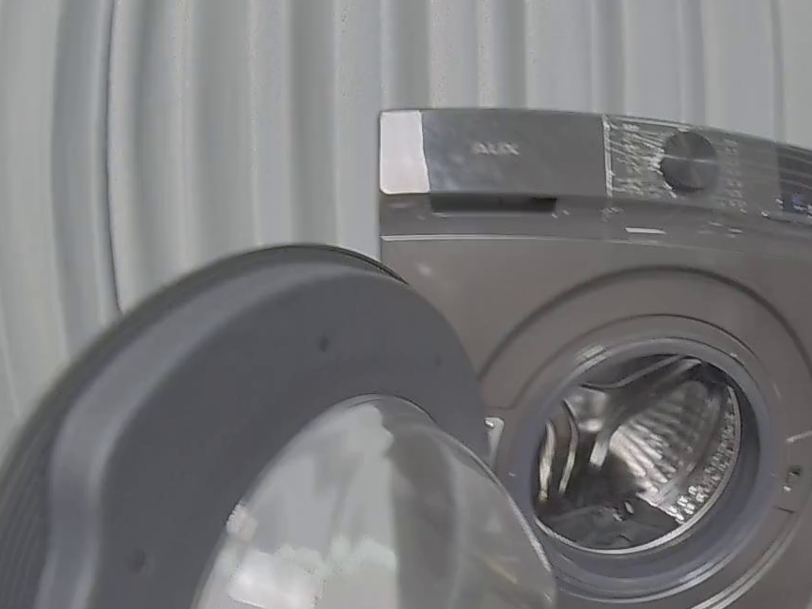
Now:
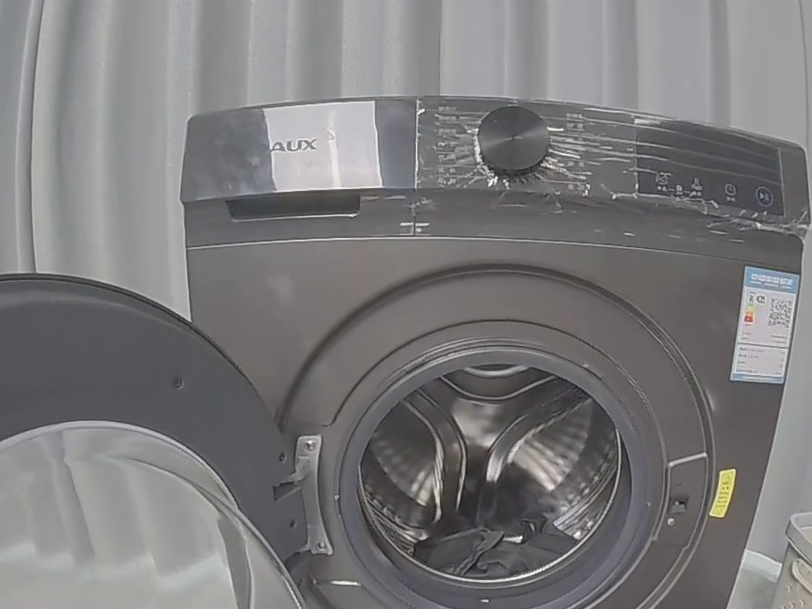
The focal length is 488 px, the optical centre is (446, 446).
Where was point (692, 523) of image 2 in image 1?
[803, 490]
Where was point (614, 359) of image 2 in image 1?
[752, 350]
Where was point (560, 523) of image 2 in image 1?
[653, 501]
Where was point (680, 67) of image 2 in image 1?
[744, 79]
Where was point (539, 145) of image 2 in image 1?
[714, 167]
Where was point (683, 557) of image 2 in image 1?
[794, 521]
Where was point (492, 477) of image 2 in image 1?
[597, 461]
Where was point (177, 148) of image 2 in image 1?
[268, 145]
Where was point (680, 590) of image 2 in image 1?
[791, 551]
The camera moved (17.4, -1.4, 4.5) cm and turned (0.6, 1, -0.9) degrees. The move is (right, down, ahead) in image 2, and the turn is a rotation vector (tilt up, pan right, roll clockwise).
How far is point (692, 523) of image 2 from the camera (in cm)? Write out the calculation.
Same point in image 1: (803, 490)
Lens distortion: too large to triangulate
Estimated depth ≈ 49.6 cm
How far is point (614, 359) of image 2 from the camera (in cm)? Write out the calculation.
Same point in image 1: (752, 350)
Lens distortion: too large to triangulate
Estimated depth ≈ 44.3 cm
